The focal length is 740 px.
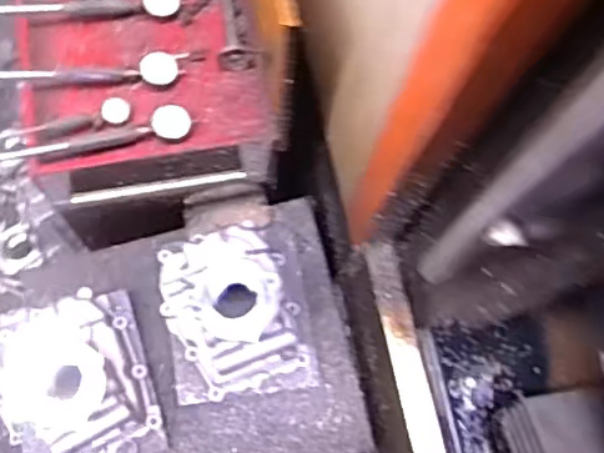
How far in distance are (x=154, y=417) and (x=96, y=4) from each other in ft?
2.064

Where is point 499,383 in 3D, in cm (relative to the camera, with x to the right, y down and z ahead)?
(32.1, 26.0, 127.8)

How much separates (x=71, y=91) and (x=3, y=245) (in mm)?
571

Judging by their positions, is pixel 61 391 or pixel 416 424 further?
pixel 416 424

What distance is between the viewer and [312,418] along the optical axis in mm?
1128

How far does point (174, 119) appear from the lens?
106.4cm

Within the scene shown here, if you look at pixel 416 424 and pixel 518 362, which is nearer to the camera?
pixel 416 424

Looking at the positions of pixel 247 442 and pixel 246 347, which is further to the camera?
pixel 247 442

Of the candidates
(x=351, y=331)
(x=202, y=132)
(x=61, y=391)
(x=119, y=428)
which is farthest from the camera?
(x=351, y=331)

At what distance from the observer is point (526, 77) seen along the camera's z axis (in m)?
0.517

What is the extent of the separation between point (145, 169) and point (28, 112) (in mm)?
194

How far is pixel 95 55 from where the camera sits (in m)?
1.111

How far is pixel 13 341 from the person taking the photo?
3.495 ft

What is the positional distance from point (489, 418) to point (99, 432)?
63.5 centimetres

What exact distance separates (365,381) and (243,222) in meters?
0.321

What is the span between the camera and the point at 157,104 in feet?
3.620

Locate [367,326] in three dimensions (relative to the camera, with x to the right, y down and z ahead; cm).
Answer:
(9.7, 15.5, 117.2)

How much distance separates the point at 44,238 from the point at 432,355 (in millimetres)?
833

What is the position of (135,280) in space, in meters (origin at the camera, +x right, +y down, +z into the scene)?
(-0.264, 0.085, 1.146)

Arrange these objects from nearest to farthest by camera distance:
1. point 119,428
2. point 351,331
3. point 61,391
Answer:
1. point 61,391
2. point 119,428
3. point 351,331

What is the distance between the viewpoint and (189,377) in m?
1.093

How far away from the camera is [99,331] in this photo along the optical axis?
102.0 centimetres

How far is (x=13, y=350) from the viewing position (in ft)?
3.504
